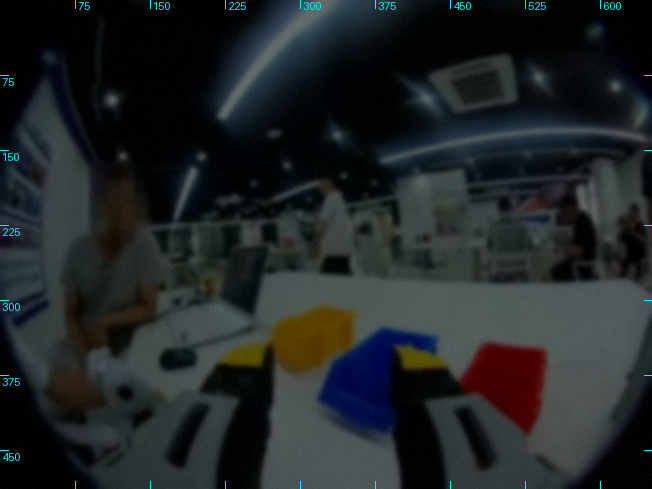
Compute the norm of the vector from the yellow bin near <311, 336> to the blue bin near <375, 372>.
Approximately 5.4 in
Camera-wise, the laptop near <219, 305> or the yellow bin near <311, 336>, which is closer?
The yellow bin
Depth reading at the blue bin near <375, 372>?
Approximately 12.8 in
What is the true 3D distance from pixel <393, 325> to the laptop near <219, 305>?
Approximately 26.0 in
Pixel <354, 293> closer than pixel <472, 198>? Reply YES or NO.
YES
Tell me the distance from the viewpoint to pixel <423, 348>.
Approximately 11.8 in
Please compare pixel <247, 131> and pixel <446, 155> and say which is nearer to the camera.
Pixel <247, 131>
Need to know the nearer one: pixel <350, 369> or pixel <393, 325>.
Pixel <350, 369>
